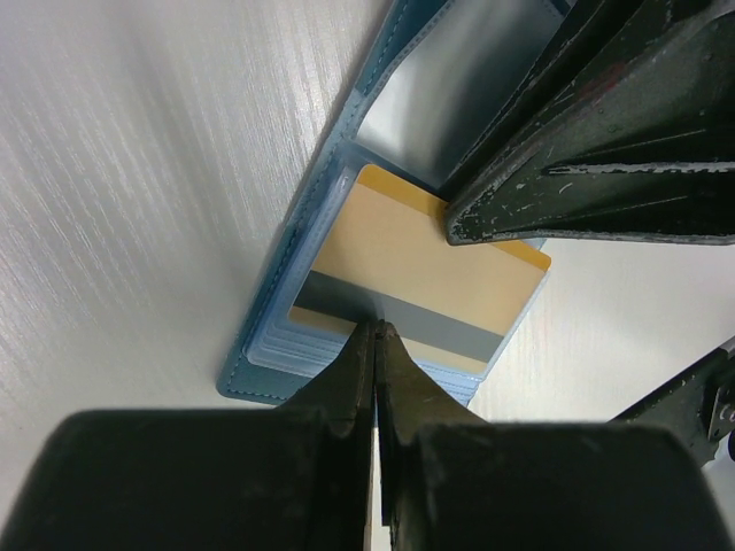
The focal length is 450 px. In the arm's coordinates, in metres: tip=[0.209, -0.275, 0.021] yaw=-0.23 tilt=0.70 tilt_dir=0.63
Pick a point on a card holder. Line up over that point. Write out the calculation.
Card holder: pixel (419, 106)
Spot straight below the gripper: (360, 320)
Offset right in the image ~ 0.016 m
Offset up in the image ~ 0.071 m
Image right, in the arm's axes = (cos(yaw), sin(yaw)) = (cos(-0.23), sin(-0.23)) = (0.974, -0.228)
Image up, in the arm's axes = (-sin(yaw), cos(yaw)) = (0.228, 0.974)
Move = offset right * image right + offset up * image up = 0.016 * (0.974, -0.228) + 0.071 * (0.228, 0.974) = (0.032, 0.066) m
Target = tip + move = (0.209, -0.275) + (0.032, 0.066) = (0.241, -0.209) m
Length of the move = sqrt(0.032**2 + 0.066**2) = 0.073 m
Lined up to begin with (within 0.02 m)? 0.073 >= 0.02, so no
